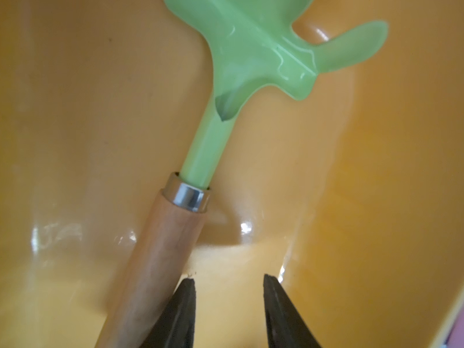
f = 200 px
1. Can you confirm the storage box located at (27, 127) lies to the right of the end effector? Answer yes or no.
no
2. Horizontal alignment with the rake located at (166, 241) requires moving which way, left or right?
left
